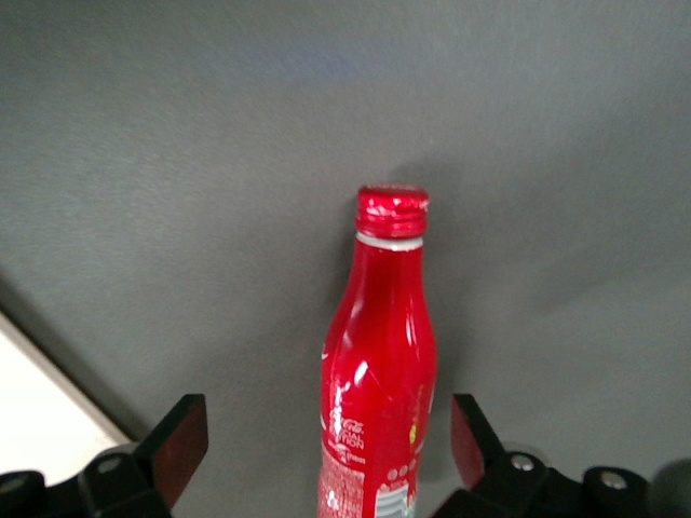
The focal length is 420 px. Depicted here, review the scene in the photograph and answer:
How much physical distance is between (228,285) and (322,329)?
0.163 feet

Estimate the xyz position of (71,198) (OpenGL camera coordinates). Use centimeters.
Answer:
(-12.5, 2.8, -18.5)

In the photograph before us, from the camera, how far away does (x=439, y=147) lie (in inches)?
6.89

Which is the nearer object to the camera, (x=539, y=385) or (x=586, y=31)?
(x=586, y=31)

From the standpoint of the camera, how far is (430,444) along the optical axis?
226 millimetres

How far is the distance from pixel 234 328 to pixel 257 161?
8.2 cm

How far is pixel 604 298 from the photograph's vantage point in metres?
0.196

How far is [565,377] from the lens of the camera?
21.1cm

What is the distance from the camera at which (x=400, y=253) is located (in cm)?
15.3

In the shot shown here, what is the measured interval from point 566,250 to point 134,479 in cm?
18.4

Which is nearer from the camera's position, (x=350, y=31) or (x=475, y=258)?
(x=350, y=31)

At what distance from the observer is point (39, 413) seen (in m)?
0.218

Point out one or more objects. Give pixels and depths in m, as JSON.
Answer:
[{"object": "bottle", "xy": [377, 345], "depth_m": 0.156}, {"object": "tray", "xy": [32, 400], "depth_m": 0.215}]

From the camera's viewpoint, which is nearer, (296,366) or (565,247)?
(565,247)

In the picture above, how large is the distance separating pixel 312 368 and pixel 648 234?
16.9 centimetres

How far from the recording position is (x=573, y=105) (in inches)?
6.63

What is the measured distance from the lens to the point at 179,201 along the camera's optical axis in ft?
0.605

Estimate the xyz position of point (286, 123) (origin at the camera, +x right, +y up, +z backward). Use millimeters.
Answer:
(-27, 57, -173)
